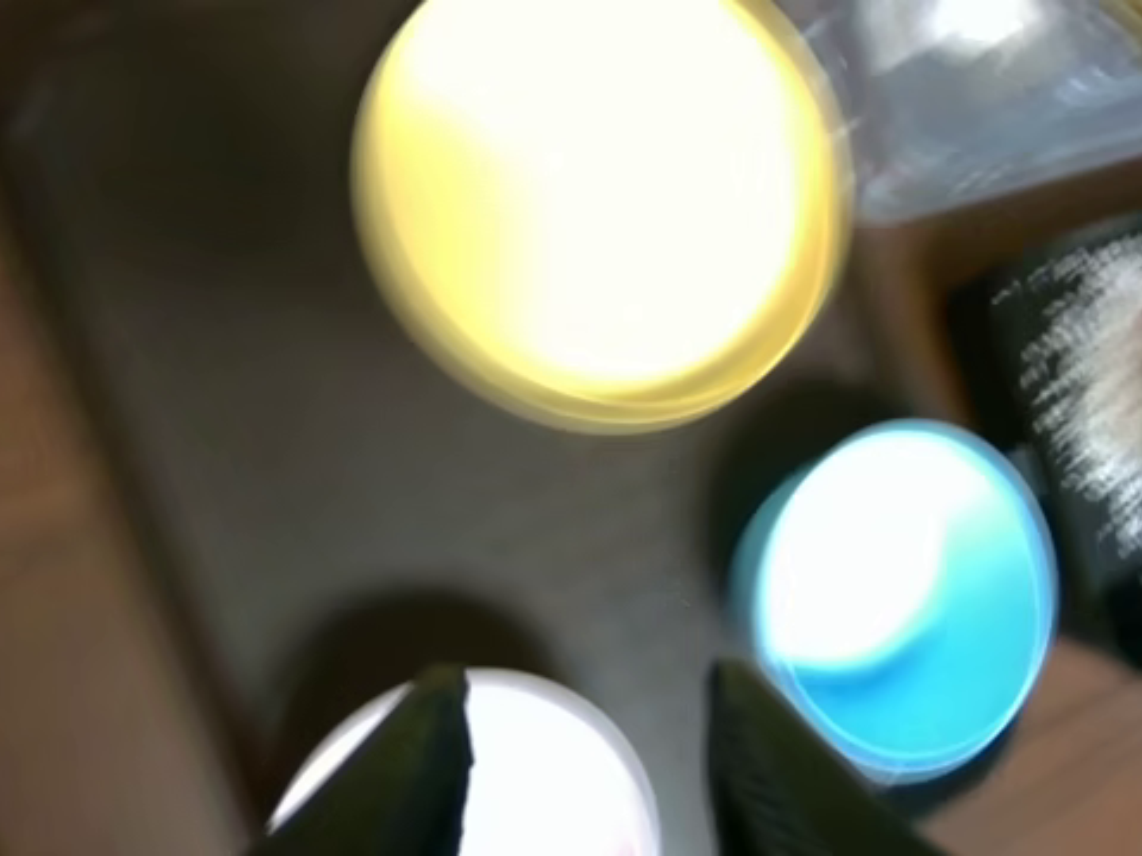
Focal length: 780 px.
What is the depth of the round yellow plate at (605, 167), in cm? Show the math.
Actual span ≈ 19.3 cm
Edge pixels: (358, 216), (848, 216)
Span in the image = 848 − 358 = 490 px
Depth = focal length × actual span / span in the image = 780 × 19.3 / 490 = 30.7 cm
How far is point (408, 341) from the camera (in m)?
0.28
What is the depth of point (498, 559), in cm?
28.5
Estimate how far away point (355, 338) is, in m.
0.28
